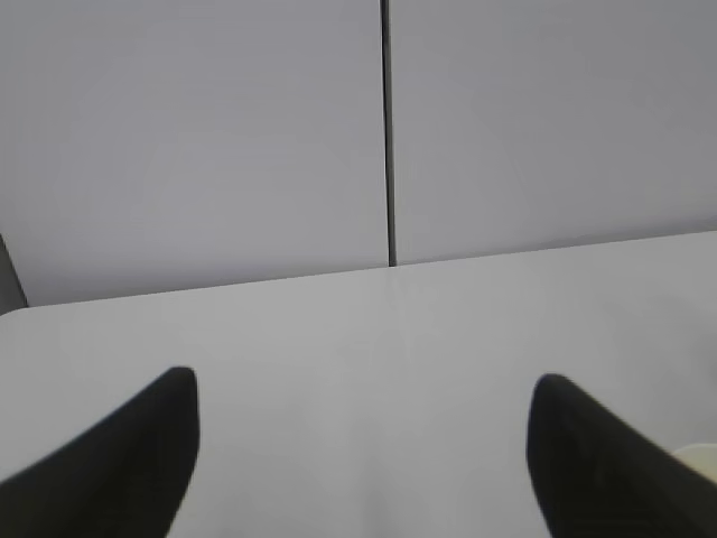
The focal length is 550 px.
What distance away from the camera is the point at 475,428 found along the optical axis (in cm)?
38.4

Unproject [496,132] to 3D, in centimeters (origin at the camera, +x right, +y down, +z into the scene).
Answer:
(13.6, -11.6, 54.3)

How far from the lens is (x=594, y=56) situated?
1.699 feet

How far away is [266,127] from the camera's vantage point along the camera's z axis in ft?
1.693

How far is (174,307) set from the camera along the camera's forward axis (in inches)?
21.16

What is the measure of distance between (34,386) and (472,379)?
0.350m

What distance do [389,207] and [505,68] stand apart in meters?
0.172

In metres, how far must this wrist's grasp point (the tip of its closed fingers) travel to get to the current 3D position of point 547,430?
0.037

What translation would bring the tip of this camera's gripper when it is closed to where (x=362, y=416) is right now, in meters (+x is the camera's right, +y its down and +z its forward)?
(0.001, 0.088, 0.280)

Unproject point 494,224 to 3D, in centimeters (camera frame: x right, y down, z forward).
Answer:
(14.7, -2.8, 59.4)

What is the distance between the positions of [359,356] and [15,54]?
1.256 feet

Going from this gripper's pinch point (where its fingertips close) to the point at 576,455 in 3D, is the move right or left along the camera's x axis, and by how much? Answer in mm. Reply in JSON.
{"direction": "right", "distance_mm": 36}

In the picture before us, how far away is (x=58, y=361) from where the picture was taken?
475mm

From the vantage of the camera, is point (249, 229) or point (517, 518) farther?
point (249, 229)

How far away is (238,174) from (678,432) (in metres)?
0.418

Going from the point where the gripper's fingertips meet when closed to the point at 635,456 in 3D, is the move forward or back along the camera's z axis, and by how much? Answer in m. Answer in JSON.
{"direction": "back", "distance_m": 0.035}

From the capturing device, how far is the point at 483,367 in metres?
0.440

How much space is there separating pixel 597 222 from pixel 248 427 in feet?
1.416

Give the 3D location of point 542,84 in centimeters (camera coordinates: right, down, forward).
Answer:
(17.4, -15.7, 52.5)

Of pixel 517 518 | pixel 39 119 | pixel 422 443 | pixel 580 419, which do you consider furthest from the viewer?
pixel 39 119

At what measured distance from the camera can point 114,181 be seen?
527 mm

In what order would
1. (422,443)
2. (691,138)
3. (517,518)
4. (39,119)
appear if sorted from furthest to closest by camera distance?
(691,138), (39,119), (422,443), (517,518)

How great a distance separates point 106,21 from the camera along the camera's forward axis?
1.509 ft

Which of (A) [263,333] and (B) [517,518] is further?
(A) [263,333]

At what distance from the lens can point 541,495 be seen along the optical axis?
113 millimetres

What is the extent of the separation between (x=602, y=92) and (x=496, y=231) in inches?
6.65
